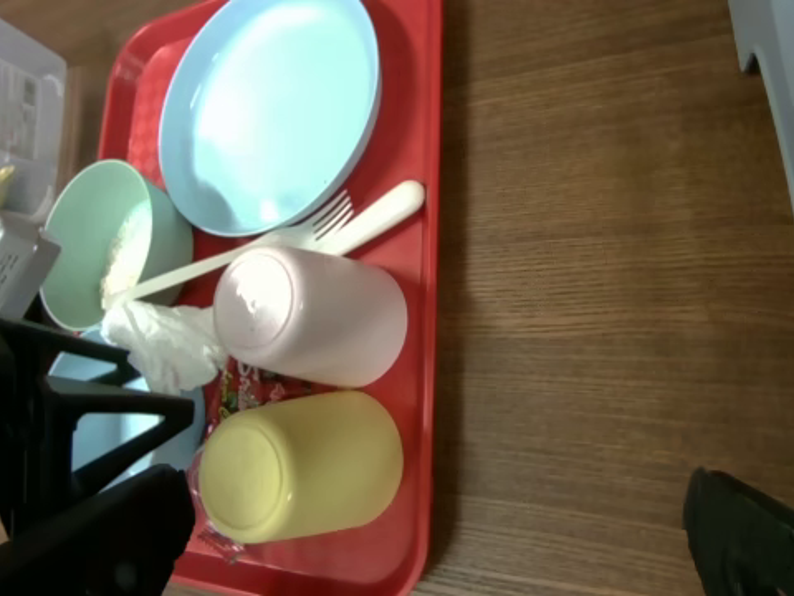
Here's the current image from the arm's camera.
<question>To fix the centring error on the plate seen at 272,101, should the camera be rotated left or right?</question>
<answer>left</answer>
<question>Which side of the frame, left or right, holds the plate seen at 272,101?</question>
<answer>left</answer>
